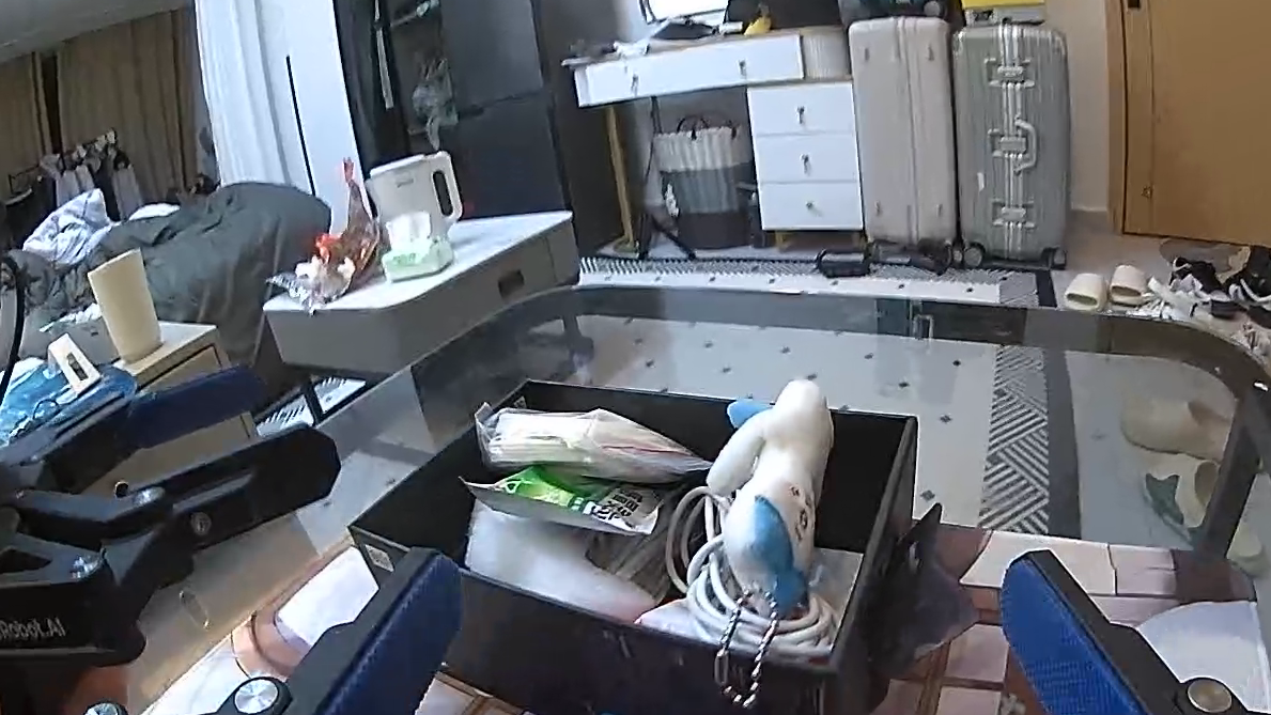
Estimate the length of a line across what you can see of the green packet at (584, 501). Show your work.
Physical size ~ 6.0 cm
Edges: (492, 483), (658, 517)
Apparent size = sqrt((658 - 492)**2 + (517 - 483)**2) = 169 px
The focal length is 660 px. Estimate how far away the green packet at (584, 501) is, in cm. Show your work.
Depth = focal length * physical size / apparent size = 660 * 6.0 / 169 = 23.4 cm
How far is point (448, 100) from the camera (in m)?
2.412
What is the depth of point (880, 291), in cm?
178.8
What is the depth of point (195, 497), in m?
0.114
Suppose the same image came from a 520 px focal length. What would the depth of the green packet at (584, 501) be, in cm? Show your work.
Depth = focal length * physical size / apparent size = 520 * 6.0 / 169 = 18.5 cm
